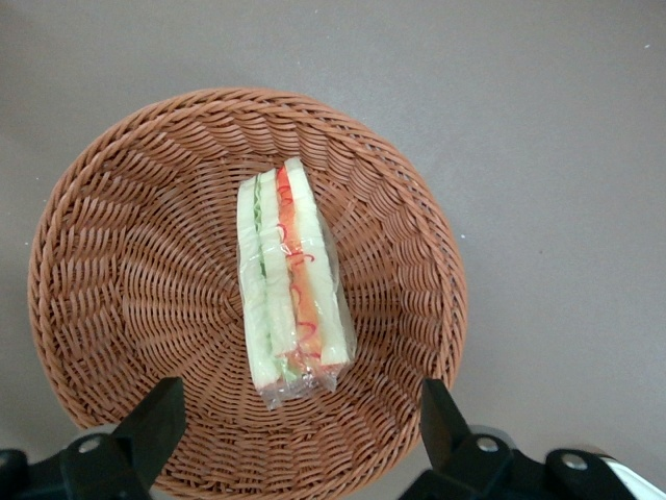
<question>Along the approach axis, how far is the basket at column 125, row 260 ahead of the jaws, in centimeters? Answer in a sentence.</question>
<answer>In the gripper's forward direction, the gap from the tips to the basket at column 125, row 260 measures 15.1 cm.</answer>
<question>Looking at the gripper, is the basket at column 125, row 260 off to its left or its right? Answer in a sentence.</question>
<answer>From the hand's current position, the basket at column 125, row 260 is to the left.</answer>
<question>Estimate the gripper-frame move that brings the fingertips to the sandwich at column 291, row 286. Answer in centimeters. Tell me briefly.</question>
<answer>Move 1.0 cm left, 2.8 cm up and 5.2 cm forward.</answer>
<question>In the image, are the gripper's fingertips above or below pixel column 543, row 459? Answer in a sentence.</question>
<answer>In the image, the gripper's fingertips are above pixel column 543, row 459.</answer>
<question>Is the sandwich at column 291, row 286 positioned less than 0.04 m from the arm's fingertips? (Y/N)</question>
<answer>N</answer>
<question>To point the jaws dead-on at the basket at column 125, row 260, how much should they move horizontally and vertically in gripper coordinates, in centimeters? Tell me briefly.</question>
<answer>You'd move 14.8 cm left and 2.4 cm up.</answer>
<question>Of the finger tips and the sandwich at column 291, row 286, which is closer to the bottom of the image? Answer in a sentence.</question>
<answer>The finger tips are nearer the bottom of the image than the sandwich at column 291, row 286.</answer>
